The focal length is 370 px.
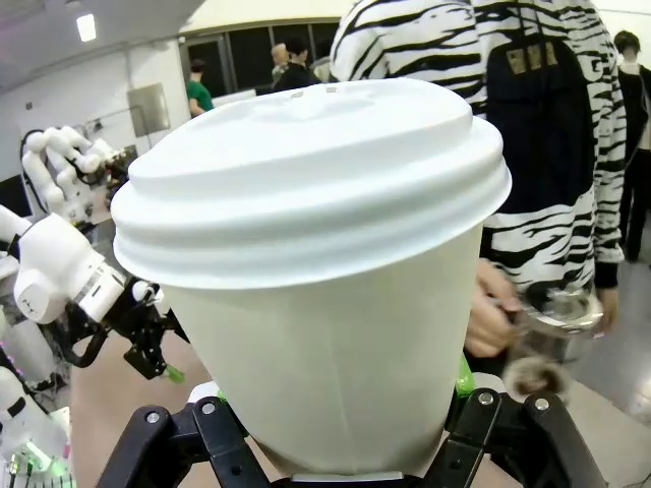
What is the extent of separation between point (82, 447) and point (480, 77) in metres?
0.87

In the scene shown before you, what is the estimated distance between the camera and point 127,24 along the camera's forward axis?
3682mm

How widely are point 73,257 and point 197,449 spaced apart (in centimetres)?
48.6

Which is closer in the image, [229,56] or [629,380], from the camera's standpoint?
[629,380]

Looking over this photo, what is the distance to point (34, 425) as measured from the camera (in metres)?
0.58

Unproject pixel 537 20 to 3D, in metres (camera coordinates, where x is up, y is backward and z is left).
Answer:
(0.297, -0.352, -0.272)

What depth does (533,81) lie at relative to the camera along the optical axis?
37.5 cm

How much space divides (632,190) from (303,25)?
5481 millimetres

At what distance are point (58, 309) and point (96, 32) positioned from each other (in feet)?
16.17

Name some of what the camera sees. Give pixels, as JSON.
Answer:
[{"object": "lidded white cup", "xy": [326, 306]}]

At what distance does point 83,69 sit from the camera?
175.93 inches

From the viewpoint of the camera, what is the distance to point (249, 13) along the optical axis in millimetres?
5108

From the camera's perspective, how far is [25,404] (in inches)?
22.72

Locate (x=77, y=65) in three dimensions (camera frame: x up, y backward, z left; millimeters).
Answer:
(2968, -4395, 3944)

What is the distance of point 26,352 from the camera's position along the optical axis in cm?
171.3

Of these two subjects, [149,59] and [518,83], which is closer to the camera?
[518,83]

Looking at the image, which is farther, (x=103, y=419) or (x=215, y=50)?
(x=215, y=50)

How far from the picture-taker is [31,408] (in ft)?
1.94
